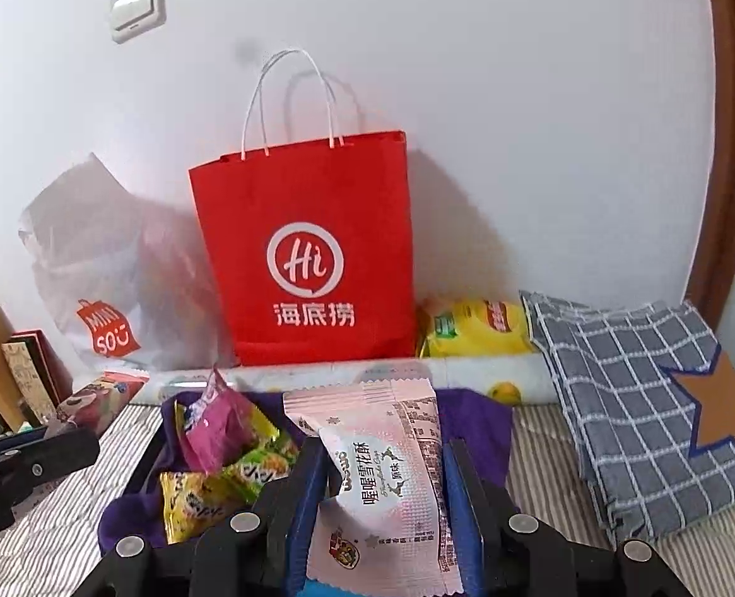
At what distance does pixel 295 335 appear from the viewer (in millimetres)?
451

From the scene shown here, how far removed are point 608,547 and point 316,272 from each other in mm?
386

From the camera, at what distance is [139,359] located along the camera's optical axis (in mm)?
440

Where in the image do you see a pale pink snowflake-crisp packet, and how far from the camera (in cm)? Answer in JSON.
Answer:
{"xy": [383, 483], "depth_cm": 10.5}

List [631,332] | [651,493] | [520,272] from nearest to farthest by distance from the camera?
[651,493], [631,332], [520,272]

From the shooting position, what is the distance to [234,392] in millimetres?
368

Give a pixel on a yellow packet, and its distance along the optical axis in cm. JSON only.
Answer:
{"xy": [472, 328], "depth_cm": 45.9}

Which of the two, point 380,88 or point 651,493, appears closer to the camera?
point 651,493

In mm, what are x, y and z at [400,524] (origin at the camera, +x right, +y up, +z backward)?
(9, -65, -98)

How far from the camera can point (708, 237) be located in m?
0.408

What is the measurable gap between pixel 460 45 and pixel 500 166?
158 mm

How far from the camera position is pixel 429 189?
1.524ft

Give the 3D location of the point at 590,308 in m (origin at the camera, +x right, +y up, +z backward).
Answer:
(0.314, -0.006, -0.487)

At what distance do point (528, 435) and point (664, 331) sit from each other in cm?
24.1

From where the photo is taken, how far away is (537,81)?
0.379 meters

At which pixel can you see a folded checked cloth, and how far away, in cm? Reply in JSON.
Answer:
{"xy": [648, 407], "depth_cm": 31.7}

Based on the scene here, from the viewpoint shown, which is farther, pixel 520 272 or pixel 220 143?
pixel 520 272

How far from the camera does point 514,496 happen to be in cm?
29.3

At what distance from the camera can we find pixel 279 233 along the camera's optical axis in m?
0.395

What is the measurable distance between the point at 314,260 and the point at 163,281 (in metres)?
0.196
